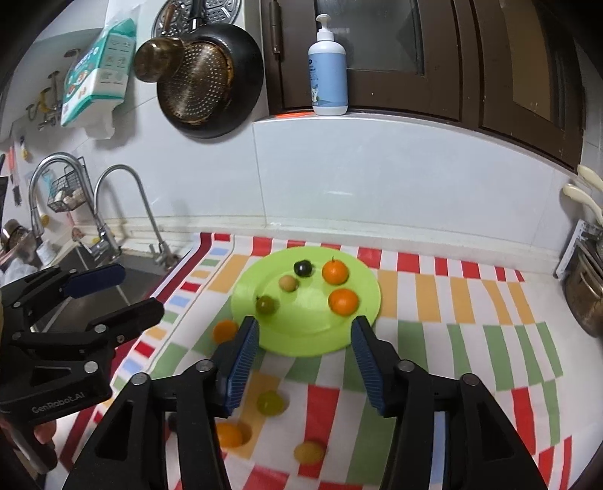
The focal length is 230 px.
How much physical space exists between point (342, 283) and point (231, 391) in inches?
11.88

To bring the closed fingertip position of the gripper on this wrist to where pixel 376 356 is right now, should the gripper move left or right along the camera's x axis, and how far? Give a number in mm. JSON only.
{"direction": "right", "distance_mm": 28}

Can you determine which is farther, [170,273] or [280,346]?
[170,273]

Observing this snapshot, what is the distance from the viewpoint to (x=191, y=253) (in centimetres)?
47.4

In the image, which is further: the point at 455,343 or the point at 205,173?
the point at 205,173

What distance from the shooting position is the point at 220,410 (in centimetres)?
6.4

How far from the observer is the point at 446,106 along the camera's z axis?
29.2 cm

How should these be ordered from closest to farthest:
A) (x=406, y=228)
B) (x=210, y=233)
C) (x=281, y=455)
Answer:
(x=281, y=455) < (x=406, y=228) < (x=210, y=233)

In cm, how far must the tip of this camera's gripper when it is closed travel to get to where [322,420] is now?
15.4

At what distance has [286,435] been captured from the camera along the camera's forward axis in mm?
191

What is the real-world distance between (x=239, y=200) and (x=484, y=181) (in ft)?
1.528

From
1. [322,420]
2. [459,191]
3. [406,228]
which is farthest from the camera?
[406,228]

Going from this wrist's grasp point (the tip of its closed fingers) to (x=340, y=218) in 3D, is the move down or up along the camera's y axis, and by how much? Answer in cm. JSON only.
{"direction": "up", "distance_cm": 11.1}

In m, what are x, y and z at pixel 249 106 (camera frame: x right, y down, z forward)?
(-0.089, -0.245, 0.306)

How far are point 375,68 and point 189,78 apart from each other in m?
0.319

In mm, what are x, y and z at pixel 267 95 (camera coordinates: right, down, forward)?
(-71, -308, 356)

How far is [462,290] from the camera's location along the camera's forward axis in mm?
334

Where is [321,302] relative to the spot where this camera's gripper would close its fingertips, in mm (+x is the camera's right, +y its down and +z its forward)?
(23, 27, 208)

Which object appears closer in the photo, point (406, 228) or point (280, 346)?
point (280, 346)

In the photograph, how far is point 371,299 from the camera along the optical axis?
318 millimetres

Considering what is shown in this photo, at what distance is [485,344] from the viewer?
24.4cm

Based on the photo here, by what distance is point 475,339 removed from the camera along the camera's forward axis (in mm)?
255

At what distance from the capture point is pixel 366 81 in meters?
0.309

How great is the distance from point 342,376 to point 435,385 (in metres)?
0.199

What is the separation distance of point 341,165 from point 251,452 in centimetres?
41.2

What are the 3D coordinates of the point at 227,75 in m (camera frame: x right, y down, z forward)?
(-0.116, -0.273, 0.252)

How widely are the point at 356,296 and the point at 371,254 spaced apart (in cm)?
13.3
